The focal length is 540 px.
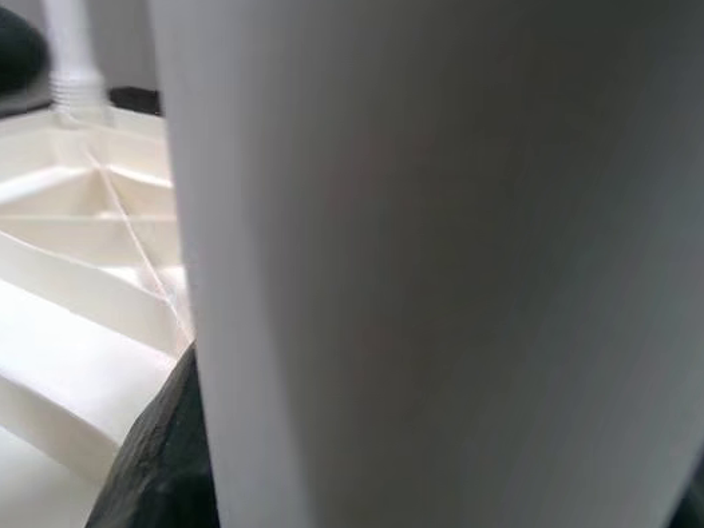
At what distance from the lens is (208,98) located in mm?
47

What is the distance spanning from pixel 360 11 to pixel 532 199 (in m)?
0.020

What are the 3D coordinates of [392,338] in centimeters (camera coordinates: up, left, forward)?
(-0.7, -0.4, 5.0)

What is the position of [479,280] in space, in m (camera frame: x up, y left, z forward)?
(-0.001, -0.011, 0.047)

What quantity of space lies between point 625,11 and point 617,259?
0.020m

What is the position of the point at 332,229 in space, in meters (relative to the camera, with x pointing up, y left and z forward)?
(0.003, 0.002, 0.047)

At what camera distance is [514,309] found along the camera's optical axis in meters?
0.048

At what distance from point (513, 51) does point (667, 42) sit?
11mm

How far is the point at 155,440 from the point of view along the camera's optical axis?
0.063 m

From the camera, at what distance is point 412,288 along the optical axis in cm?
4.8

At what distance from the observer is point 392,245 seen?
0.153ft

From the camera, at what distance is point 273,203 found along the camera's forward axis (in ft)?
0.155

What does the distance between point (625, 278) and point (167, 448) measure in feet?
0.168

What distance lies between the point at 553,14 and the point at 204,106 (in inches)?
1.16

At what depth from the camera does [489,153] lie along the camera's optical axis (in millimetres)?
43

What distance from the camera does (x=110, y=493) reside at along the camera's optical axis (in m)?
0.061

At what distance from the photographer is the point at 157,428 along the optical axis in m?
0.065
